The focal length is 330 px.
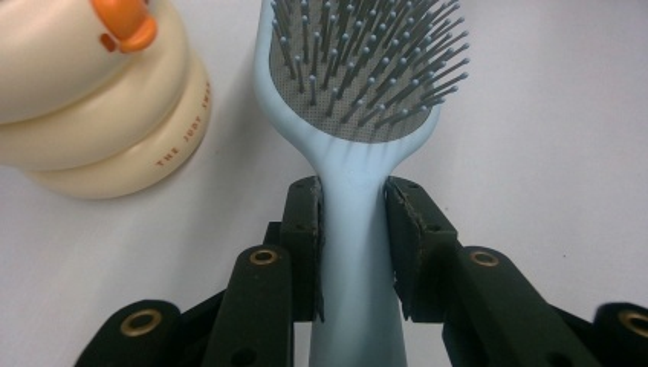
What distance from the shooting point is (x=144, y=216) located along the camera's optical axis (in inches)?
6.77

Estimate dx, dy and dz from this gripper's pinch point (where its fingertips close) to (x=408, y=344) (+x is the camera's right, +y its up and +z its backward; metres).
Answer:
(0.028, -0.063, -0.031)

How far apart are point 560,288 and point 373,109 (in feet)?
0.454

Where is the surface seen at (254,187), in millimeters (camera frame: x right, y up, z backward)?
(-37, -2, -177)

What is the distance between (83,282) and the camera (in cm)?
15.9

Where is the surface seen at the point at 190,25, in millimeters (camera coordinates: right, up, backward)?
(-92, 108, -226)

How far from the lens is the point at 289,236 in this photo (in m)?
0.071

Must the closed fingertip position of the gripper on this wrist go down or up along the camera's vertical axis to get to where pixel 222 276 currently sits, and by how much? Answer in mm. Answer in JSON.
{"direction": "down", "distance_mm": 37}

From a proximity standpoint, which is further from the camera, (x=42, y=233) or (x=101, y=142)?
(x=42, y=233)

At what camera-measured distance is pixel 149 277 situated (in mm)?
160

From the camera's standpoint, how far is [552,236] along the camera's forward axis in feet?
0.540

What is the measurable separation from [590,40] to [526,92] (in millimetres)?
65

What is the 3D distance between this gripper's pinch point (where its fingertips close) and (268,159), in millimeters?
84

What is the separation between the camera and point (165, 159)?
16.0 centimetres

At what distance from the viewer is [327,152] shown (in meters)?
0.085

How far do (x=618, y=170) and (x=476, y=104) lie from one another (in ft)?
0.267

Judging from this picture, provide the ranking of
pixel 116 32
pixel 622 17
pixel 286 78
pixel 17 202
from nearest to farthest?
1. pixel 286 78
2. pixel 116 32
3. pixel 17 202
4. pixel 622 17

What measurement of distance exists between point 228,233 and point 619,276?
190 mm

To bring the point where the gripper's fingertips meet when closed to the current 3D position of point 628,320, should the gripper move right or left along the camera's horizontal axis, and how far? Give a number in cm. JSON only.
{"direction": "right", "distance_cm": 4.1}

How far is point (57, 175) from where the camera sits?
146 mm

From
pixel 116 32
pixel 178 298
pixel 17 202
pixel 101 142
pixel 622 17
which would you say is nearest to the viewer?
pixel 116 32

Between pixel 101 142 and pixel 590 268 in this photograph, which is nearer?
pixel 101 142

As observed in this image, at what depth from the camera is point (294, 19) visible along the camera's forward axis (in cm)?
8.8

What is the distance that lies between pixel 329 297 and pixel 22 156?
13.3 cm

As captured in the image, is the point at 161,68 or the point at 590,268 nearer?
the point at 161,68

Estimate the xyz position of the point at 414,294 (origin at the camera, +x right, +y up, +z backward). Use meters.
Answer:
(0.019, -0.024, -0.071)

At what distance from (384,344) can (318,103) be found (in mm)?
59
